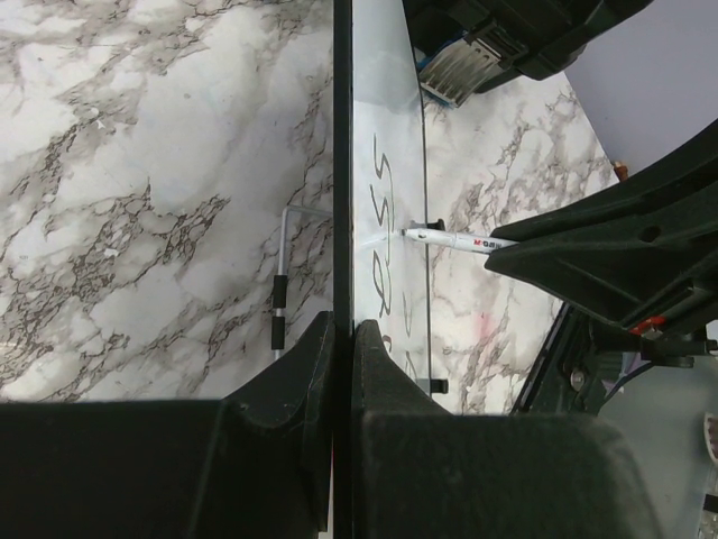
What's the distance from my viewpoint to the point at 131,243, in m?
0.295 metres
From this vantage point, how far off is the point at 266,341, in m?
0.342 metres
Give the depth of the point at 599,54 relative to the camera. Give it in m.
0.643 metres
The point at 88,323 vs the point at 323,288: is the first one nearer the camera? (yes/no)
Yes
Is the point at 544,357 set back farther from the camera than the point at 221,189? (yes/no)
Yes
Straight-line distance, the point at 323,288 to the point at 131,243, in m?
0.151 metres
